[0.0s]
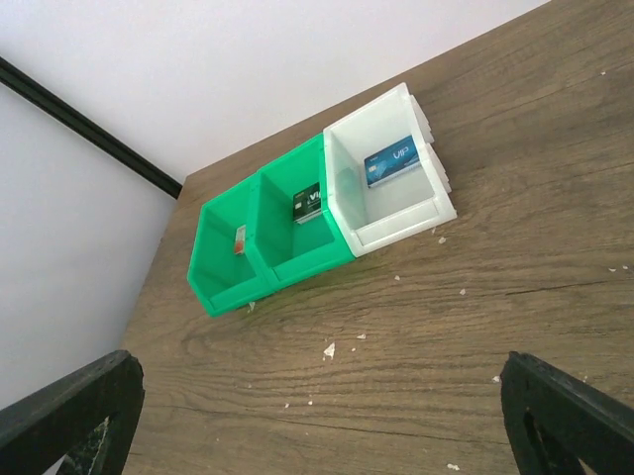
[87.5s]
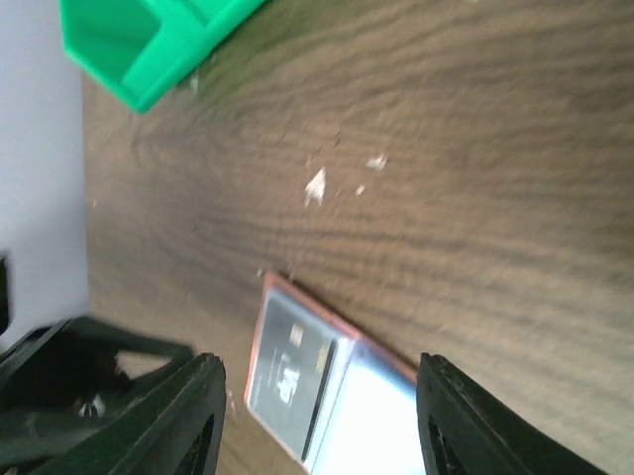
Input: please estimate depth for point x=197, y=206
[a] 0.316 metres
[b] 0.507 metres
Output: [a] 0.316 metres
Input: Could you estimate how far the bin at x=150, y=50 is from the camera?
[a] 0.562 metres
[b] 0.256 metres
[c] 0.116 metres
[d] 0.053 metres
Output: [b] 0.256 metres
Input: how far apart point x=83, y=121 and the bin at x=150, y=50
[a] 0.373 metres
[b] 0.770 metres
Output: [a] 0.373 metres
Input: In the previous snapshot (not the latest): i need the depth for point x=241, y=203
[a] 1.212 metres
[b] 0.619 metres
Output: [b] 0.619 metres
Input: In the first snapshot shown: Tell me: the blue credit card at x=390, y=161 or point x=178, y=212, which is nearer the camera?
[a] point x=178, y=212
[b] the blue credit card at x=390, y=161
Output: [b] the blue credit card at x=390, y=161
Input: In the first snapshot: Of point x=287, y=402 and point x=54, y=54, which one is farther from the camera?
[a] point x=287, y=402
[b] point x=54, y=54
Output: [b] point x=54, y=54
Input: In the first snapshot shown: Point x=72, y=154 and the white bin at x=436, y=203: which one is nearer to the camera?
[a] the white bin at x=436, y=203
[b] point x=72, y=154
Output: [a] the white bin at x=436, y=203
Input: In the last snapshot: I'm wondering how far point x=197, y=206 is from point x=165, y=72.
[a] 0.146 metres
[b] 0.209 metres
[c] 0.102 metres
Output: [c] 0.102 metres
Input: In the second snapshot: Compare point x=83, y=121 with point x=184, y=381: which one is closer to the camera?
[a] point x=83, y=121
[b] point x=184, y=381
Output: [b] point x=184, y=381
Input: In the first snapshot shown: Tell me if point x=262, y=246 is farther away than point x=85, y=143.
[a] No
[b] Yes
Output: [a] No
